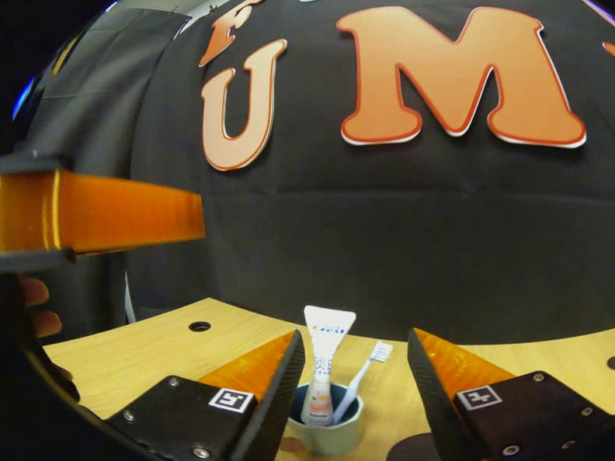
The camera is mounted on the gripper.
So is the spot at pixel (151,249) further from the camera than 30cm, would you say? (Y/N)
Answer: Y.
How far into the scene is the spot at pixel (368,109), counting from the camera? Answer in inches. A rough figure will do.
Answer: 12
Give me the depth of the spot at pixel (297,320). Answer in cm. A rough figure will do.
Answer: 50
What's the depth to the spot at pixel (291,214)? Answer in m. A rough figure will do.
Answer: 0.43
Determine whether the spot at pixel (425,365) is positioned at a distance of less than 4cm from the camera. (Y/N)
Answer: N.
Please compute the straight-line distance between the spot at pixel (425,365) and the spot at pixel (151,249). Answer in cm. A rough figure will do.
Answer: 77
